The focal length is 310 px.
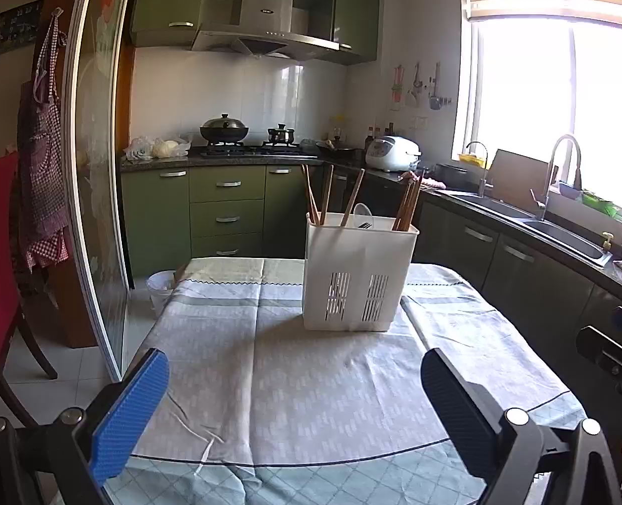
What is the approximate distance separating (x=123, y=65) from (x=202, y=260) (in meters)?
1.738

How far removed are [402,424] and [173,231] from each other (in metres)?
1.702

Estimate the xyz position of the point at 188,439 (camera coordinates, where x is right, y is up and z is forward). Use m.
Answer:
(-0.114, -0.177, 0.235)

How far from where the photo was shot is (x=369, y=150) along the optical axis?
175.1 cm

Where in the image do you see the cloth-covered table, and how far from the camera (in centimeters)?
(287, 389), 31.8 centimeters

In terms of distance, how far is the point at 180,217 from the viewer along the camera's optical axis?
1673 mm

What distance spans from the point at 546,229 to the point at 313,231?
1.242 m

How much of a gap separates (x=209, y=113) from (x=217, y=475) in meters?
2.240

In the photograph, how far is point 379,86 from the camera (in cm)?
205.2

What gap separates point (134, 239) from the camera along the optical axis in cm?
159.0

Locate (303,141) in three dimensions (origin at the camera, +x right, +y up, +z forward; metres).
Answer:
(-0.051, 0.891, 2.367)

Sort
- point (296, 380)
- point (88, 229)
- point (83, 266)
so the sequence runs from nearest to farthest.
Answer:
point (296, 380), point (83, 266), point (88, 229)

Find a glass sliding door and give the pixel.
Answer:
(97,164)

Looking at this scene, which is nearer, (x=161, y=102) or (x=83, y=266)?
(x=83, y=266)

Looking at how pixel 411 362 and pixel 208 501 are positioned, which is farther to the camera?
pixel 411 362

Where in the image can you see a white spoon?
[363, 211]

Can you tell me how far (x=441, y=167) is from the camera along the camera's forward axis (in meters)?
1.559

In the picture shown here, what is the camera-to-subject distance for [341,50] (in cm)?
181.7

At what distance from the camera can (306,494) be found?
0.659 feet

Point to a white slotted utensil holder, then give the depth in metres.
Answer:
[354, 274], 0.391 metres

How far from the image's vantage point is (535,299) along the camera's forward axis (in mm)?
803
